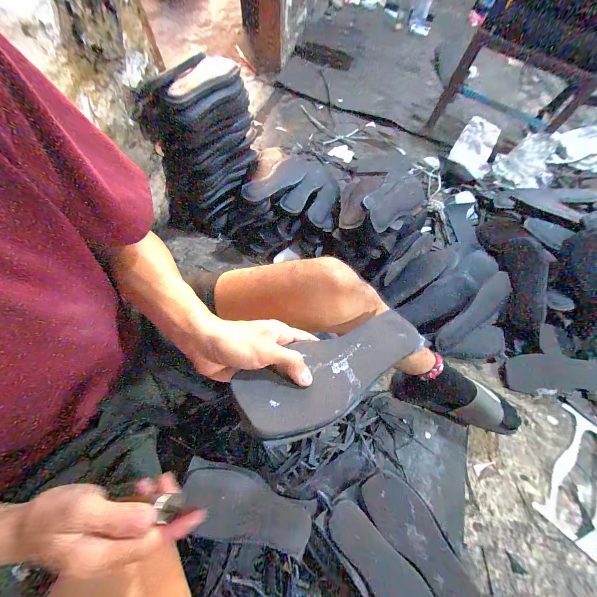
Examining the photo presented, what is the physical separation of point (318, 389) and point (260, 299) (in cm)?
13.7

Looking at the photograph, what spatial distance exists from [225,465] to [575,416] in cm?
80.5

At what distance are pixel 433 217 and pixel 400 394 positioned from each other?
0.619 metres

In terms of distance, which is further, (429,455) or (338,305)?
(429,455)

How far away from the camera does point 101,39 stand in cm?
44.9

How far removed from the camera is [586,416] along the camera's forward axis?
0.596m

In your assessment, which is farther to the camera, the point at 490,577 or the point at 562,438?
the point at 562,438

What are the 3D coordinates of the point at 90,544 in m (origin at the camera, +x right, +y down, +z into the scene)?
(-0.168, 0.198, 0.203)

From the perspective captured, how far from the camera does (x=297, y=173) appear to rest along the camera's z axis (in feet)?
2.411

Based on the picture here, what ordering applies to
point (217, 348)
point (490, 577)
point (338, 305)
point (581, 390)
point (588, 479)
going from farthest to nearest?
point (581, 390)
point (588, 479)
point (490, 577)
point (338, 305)
point (217, 348)

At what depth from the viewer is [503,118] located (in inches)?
41.07

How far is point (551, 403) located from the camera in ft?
1.996

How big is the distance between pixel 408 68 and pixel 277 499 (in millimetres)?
2103

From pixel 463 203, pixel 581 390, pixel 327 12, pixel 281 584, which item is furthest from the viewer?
pixel 327 12

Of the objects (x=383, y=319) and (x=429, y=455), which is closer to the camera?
(x=383, y=319)

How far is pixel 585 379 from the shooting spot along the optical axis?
0.613 metres

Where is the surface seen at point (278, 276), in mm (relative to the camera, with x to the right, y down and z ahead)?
(-27, -29, 333)

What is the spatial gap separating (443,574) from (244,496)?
14.61 inches

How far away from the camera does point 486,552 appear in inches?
19.70

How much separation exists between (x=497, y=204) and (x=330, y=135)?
68.5 centimetres

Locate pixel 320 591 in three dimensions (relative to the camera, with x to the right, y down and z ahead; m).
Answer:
(0.038, 0.505, 0.432)

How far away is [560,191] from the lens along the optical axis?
2.558 feet

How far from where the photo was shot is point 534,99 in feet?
3.798
